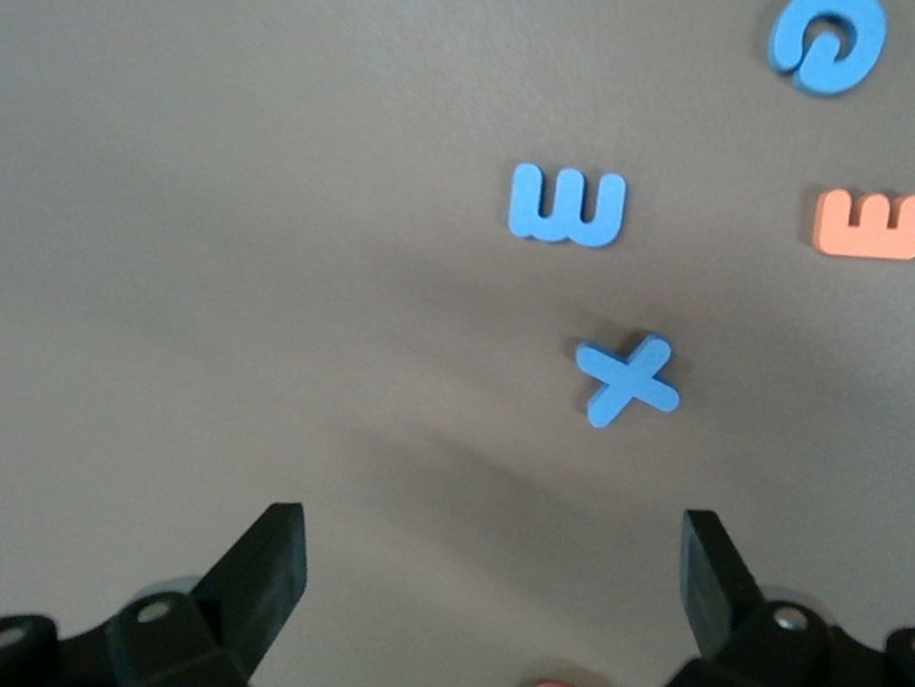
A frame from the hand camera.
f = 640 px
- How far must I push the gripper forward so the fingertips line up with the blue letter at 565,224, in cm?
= 5.4
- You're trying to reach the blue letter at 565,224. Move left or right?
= right
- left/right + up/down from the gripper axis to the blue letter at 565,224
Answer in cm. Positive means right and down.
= 2.0, -8.2
